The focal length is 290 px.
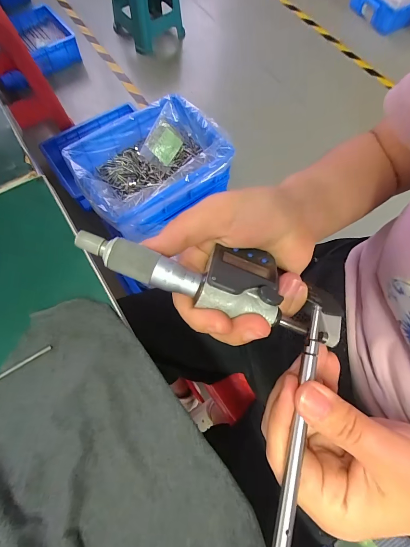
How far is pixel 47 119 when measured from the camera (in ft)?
3.426

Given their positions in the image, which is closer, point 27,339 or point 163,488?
point 163,488

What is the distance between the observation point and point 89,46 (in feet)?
3.971

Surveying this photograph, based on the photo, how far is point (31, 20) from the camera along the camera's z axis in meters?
1.102

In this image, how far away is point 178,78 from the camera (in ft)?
4.665

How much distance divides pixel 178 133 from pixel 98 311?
2.691ft

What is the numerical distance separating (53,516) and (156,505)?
0.200 feet

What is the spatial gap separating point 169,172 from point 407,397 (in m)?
0.794

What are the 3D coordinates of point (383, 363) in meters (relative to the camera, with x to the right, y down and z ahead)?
(0.163, 0.082, 0.266)

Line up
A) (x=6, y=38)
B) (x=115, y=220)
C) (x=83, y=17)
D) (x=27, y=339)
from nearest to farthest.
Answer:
(x=27, y=339) → (x=115, y=220) → (x=6, y=38) → (x=83, y=17)

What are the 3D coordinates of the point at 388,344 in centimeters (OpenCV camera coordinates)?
(16.3, 6.3, 25.9)

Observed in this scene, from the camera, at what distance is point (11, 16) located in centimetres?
107.8

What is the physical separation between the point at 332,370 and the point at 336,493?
0.206ft

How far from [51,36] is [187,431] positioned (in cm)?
153.9

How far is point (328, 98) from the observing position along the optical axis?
1321mm

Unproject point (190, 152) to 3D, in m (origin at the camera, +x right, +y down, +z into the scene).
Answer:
(-0.045, -0.372, 0.886)

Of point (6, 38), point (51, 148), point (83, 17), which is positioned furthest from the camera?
point (83, 17)

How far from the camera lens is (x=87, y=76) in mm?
1263

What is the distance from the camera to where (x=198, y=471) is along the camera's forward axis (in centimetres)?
18.6

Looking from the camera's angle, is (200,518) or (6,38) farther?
(6,38)

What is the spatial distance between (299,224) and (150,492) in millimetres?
195

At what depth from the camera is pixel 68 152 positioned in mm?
772

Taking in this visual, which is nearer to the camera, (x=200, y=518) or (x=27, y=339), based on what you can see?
(x=200, y=518)
